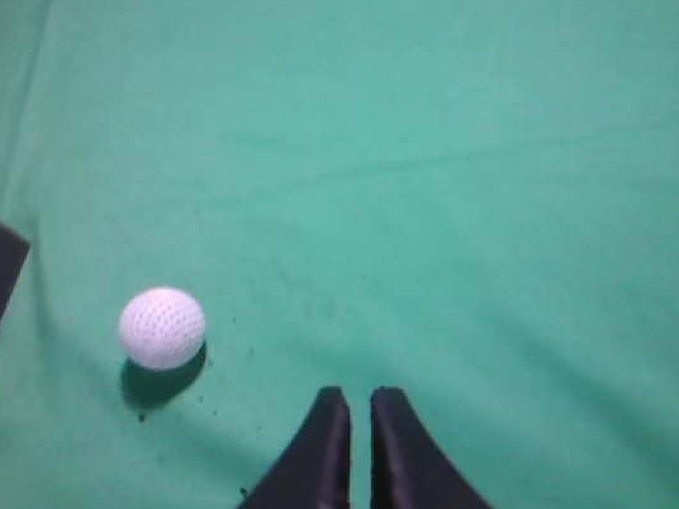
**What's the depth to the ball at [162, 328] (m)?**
0.289 m.

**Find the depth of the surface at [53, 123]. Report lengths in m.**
0.426 m.

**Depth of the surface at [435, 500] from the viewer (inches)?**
3.0 in.

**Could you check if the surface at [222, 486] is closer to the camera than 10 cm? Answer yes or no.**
No.

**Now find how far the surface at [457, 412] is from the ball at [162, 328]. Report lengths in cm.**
13.9 cm.

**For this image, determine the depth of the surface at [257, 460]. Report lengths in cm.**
28.4 cm.

